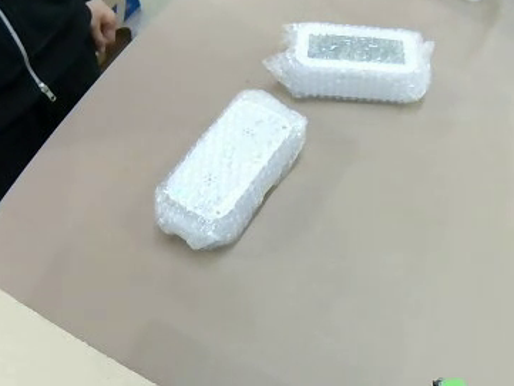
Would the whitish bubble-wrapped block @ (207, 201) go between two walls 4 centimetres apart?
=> No.
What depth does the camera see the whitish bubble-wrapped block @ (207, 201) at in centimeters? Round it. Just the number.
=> 47
